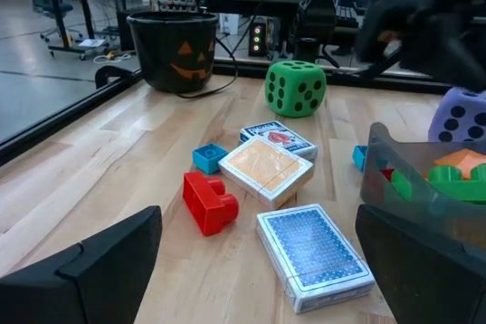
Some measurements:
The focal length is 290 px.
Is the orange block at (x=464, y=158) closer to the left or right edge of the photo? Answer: right
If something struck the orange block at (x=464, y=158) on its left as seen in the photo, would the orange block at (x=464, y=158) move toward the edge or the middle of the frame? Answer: the edge
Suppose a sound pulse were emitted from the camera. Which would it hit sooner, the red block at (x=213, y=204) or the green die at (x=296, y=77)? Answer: the red block
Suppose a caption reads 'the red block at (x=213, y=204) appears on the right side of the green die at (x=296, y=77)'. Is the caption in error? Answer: yes
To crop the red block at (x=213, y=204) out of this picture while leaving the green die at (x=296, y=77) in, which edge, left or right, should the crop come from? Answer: left
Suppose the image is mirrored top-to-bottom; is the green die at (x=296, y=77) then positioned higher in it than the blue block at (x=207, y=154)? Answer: no
